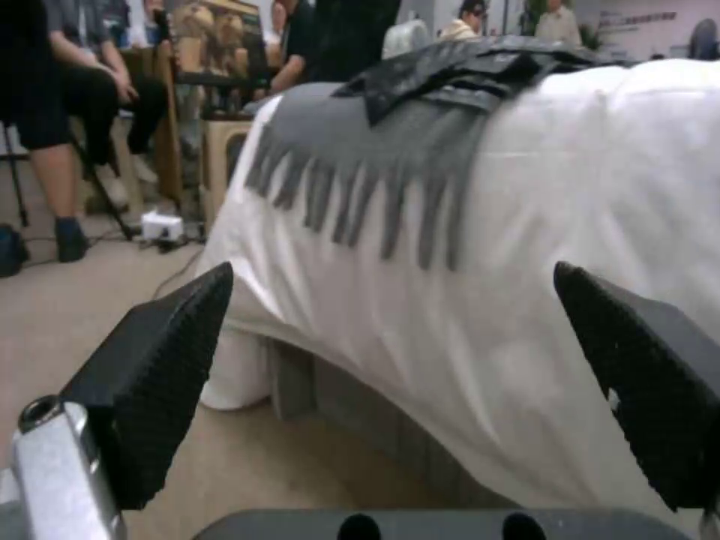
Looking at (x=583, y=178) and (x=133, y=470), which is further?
(x=583, y=178)

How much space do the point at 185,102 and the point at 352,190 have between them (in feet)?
5.19

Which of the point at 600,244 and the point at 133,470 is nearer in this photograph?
the point at 133,470

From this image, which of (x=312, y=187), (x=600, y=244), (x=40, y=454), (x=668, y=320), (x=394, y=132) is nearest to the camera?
(x=40, y=454)

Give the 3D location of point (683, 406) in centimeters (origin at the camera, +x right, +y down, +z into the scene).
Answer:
(6.4, 2.0, 7.1)

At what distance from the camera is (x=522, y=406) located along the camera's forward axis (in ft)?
1.15

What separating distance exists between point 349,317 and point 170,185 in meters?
1.76

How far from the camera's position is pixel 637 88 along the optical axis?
0.29 metres

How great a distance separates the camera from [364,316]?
49.6cm

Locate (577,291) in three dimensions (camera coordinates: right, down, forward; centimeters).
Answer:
(6.3, 0.4, 10.6)

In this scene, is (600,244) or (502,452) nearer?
(600,244)

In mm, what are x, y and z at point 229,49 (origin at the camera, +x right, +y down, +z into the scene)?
(-591, -750, 1628)

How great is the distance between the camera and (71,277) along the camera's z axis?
130.4 cm

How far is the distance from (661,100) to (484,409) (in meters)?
0.25

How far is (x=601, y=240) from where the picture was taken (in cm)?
29.8

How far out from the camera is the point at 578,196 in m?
0.31

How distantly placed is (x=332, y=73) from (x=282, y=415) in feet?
2.06

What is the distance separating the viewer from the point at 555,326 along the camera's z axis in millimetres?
323

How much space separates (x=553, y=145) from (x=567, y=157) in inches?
0.62

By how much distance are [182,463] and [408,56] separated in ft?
2.31

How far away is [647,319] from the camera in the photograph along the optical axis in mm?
83

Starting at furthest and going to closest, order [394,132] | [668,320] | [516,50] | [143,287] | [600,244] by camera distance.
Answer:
[143,287] → [394,132] → [516,50] → [600,244] → [668,320]

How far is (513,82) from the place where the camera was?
361mm
